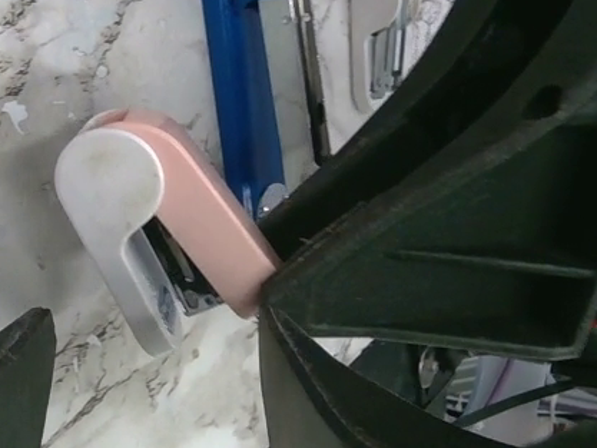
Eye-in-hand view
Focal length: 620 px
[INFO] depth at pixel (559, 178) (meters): 0.163
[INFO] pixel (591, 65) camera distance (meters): 0.141
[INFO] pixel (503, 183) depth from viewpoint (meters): 0.158
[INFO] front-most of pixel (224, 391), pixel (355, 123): pixel (224, 391)
